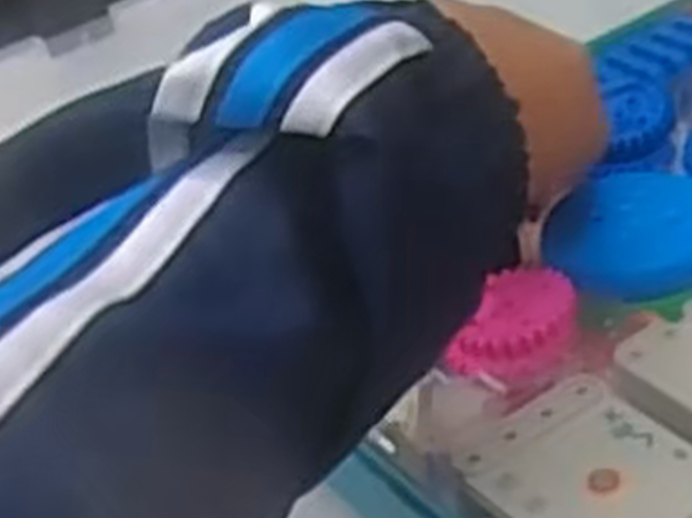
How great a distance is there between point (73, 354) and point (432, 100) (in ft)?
0.356

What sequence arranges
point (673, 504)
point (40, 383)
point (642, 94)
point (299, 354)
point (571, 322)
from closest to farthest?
point (40, 383)
point (299, 354)
point (673, 504)
point (571, 322)
point (642, 94)

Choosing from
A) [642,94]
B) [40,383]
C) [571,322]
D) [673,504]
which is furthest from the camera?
[642,94]

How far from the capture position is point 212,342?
266 millimetres

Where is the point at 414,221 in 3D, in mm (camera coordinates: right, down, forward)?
(15, -8, 304)

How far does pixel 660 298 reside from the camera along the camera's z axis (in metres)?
0.417

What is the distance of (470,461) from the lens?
14.84 inches

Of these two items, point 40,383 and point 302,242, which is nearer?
point 40,383

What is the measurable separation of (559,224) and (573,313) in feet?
0.160

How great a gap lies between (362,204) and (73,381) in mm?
76

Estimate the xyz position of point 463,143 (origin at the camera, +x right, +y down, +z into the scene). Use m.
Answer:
(0.027, -0.026, 0.327)

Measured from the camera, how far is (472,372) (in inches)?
16.41

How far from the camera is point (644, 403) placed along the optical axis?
380 mm

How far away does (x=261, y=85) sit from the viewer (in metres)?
0.286

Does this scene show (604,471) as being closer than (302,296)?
No

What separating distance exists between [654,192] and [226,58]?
21.4 centimetres

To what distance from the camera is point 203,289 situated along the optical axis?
27.1 cm

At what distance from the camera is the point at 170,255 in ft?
0.900

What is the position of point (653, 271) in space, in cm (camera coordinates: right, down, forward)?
(9.3, 0.4, 42.8)

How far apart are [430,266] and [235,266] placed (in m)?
0.056

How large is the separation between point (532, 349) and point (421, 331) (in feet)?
0.331

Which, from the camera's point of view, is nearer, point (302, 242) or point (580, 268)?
point (302, 242)

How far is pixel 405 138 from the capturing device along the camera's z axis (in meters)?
0.296
